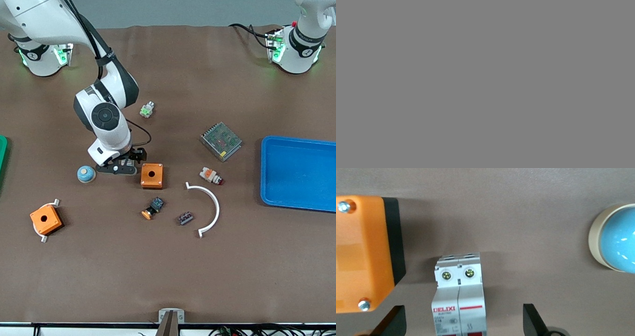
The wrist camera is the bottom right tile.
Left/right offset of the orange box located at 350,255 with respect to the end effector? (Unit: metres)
Left by 0.070 m.
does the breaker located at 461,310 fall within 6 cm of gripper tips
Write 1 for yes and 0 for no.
1
